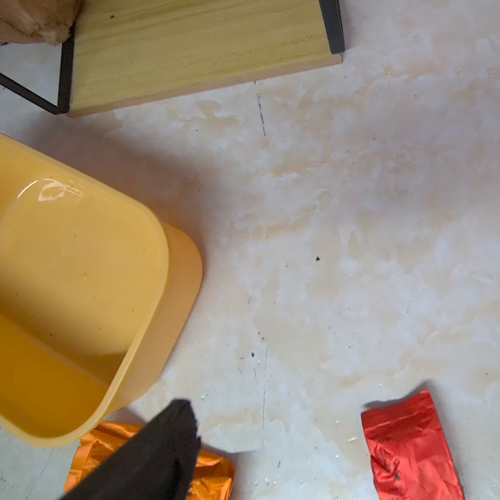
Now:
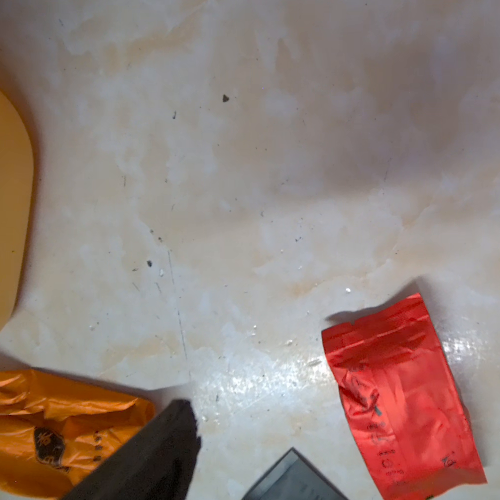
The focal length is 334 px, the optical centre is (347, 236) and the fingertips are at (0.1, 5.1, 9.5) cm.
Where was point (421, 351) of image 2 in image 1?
[429, 430]
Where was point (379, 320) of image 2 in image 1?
[401, 408]
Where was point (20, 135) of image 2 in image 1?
[200, 269]
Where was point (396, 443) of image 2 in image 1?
out of view
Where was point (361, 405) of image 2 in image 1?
[386, 470]
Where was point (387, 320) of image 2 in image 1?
[406, 408]
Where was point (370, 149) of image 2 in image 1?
[399, 294]
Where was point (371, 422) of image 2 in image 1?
[392, 485]
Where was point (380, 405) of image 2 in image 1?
[400, 471]
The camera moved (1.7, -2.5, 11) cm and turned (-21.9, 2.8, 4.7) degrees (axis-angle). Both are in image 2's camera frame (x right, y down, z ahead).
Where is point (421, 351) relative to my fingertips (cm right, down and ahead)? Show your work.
In image 1: (429, 430)
Lens distortion: small, but non-square pixels can throw off triangulation
Depth by eye ≈ 15.6 cm
Right of the camera ≈ 3.5 cm
Down from the camera ≈ 5.0 cm
From the fingertips = (right, down, depth) - fingertips = (3.5, 5.0, 15.6) - (0.1, 5.1, 9.5) = (3.4, -0.1, 6.1) cm
Between the fingers? no
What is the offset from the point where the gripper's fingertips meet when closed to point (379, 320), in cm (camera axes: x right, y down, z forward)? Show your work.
In image 1: (401, 408)
Lens distortion: small, but non-square pixels can throw off triangulation
Depth by eye ≈ 16.6 cm
Right of the camera ≈ 1.6 cm
Down from the camera ≈ 3.9 cm
From the fingertips = (right, down, depth) - fingertips = (1.6, 3.9, 16.6) - (0.1, 5.1, 9.5) = (1.5, -1.2, 7.1) cm
Between the fingers? no
